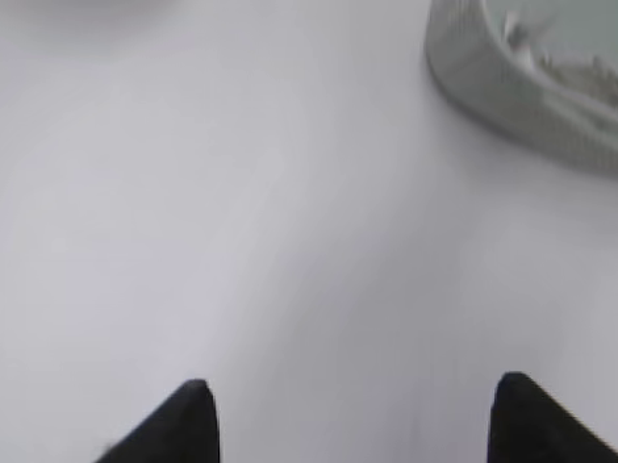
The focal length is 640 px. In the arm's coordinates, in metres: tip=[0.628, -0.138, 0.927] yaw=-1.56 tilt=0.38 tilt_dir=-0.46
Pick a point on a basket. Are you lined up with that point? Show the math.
Basket: pixel (560, 120)
Spot straight below the gripper: (288, 323)
Error right in the image ≈ 0.090 m
Error up in the image ≈ 0.075 m
Image right, in the arm's axes = (cos(yaw), sin(yaw)) = (cos(-1.56), sin(-1.56)) = (0.011, -1.000)
Image up, in the arm's axes = (-sin(yaw), cos(yaw)) = (1.000, 0.011)
Move = error right * image right + error up * image up = 0.090 * (0.011, -1.000) + 0.075 * (1.000, 0.011) = (0.076, -0.089) m
Goal = tip + move = (0.628, -0.138) + (0.076, -0.089) = (0.704, -0.227) m
Length of the move = sqrt(0.076^2 + (-0.089)^2) = 0.117 m
Lined up (within 0.02 m)? 0.117 >= 0.02, so no
